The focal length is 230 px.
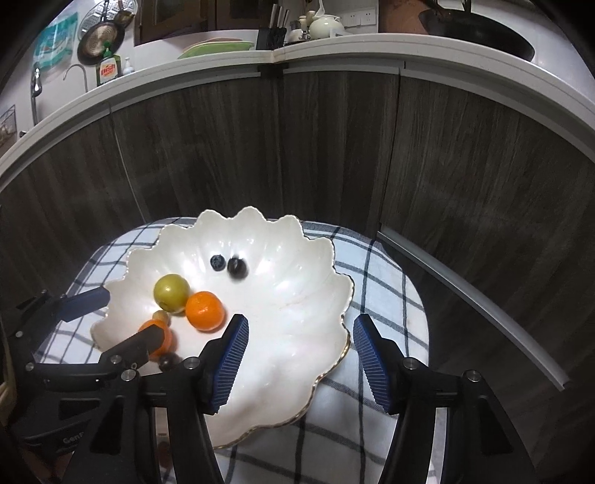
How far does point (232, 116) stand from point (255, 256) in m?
0.44

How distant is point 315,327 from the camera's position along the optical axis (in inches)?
8.78

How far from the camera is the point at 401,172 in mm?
371

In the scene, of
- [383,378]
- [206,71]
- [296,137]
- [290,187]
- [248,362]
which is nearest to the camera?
[383,378]

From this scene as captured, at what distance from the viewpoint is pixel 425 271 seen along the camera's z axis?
414 mm

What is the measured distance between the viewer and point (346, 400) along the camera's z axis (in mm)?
184

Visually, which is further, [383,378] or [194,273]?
[194,273]

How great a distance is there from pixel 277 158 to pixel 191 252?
48.3 centimetres

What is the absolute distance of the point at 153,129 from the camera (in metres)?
0.40

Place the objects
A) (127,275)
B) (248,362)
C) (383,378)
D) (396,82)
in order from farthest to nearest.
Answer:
(396,82)
(127,275)
(248,362)
(383,378)

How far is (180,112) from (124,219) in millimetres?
306

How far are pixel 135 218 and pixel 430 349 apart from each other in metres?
0.83

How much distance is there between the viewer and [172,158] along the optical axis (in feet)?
1.55

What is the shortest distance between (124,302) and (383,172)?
476 millimetres

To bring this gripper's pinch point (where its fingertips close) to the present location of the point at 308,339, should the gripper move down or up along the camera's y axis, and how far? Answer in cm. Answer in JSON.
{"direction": "down", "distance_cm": 4.6}

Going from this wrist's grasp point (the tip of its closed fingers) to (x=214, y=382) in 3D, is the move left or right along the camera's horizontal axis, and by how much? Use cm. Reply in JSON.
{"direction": "left", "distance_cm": 3.2}

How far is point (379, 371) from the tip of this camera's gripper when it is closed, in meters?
0.06

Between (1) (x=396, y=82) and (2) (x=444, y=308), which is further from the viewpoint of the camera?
(2) (x=444, y=308)

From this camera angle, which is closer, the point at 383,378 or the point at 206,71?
the point at 383,378

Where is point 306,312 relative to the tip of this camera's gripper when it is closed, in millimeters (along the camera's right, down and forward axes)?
(6, 24, 116)

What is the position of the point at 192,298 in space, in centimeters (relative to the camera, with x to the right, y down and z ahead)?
(-12.0, 4.6, 23.0)

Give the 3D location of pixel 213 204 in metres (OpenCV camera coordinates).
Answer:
(-0.256, -0.152, 0.625)

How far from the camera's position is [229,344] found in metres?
0.09

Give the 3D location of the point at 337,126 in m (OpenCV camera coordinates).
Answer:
(0.080, -0.282, 0.437)

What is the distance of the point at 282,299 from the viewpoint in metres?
0.27

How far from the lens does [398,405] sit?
0.06m

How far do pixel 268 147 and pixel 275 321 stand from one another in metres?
0.56
